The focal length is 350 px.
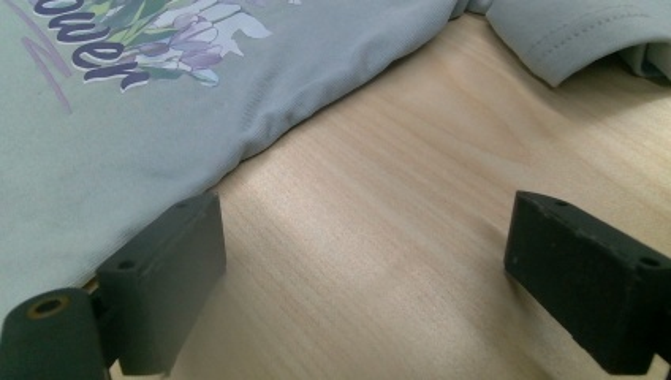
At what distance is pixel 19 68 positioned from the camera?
0.139 metres

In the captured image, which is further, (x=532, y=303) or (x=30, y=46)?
(x=30, y=46)

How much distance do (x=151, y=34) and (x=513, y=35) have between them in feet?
0.495

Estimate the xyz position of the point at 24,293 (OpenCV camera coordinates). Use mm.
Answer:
(-87, 29, 96)

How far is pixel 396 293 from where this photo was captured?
0.319ft

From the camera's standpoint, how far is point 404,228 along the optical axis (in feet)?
0.349

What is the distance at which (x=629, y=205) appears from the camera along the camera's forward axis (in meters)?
0.109

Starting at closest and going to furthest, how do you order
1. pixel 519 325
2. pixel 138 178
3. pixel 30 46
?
pixel 519 325 < pixel 138 178 < pixel 30 46

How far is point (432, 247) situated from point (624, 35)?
0.311 feet

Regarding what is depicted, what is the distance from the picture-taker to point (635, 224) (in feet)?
0.349

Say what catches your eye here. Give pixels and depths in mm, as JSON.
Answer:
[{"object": "sleeve cuff", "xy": [568, 37], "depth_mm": 120}]

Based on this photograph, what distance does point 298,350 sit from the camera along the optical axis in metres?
0.090

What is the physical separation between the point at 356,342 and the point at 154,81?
0.122 meters

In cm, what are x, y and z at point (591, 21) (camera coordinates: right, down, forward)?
(8.8, -5.8, 11.8)

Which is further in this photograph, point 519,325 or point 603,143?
point 603,143

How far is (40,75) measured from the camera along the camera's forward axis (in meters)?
0.137

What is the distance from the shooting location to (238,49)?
0.143 metres

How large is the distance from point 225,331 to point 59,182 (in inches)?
3.03
